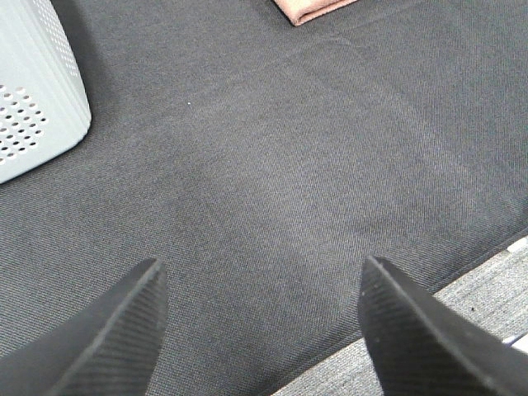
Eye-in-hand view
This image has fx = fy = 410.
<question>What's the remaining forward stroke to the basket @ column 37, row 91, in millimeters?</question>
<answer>244 millimeters</answer>
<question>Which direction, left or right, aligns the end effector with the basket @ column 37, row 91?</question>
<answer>Left</answer>
